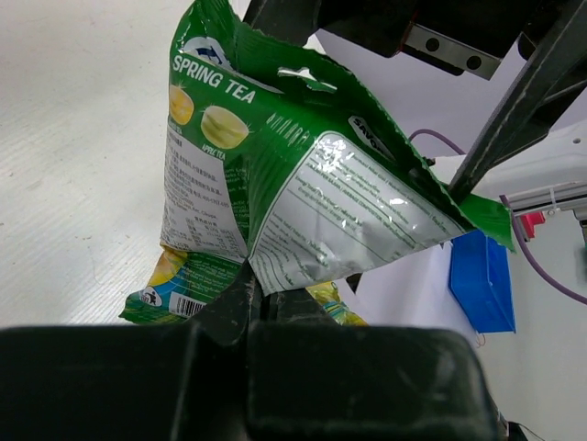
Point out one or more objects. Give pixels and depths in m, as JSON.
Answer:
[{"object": "packet", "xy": [275, 184], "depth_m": 0.102}]

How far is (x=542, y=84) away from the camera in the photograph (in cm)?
10.5

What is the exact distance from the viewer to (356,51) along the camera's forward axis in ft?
2.227

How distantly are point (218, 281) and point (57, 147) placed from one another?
22.3 cm

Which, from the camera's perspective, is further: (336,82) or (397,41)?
(397,41)

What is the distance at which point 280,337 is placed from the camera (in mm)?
34

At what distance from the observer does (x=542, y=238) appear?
167.9cm

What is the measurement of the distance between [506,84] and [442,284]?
0.439m

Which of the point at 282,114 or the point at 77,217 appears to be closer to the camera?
the point at 282,114

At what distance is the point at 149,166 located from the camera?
1.129 ft

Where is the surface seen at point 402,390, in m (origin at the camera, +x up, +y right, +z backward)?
(-0.014, 0.010, -0.030)

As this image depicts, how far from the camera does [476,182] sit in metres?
0.108

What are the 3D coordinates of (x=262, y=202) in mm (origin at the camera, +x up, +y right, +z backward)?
(6, -7, -105)

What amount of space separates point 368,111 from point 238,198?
0.163 feet

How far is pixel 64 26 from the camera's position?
0.314 meters

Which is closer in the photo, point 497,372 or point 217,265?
point 217,265

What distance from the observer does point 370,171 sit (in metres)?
0.101

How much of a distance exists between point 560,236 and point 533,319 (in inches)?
20.98
